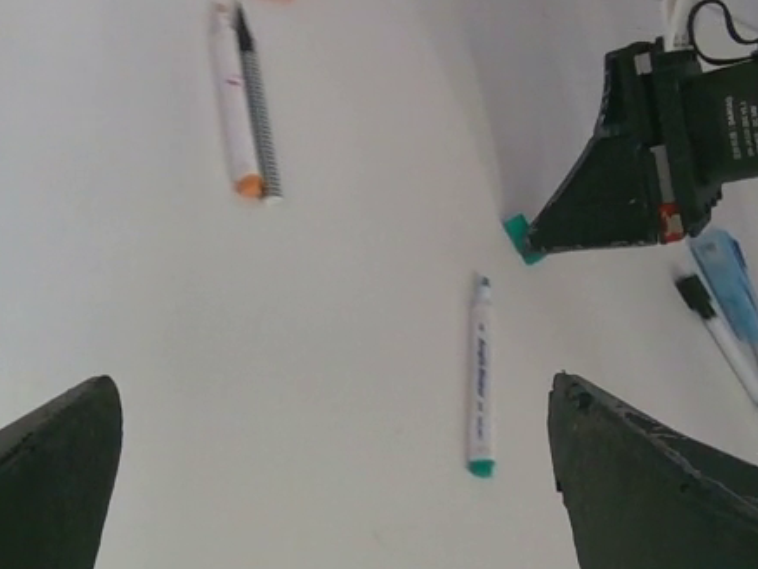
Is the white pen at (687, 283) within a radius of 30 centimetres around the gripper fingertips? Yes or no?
No.
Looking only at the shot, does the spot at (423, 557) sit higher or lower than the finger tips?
Lower.
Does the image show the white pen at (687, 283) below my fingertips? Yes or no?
No.
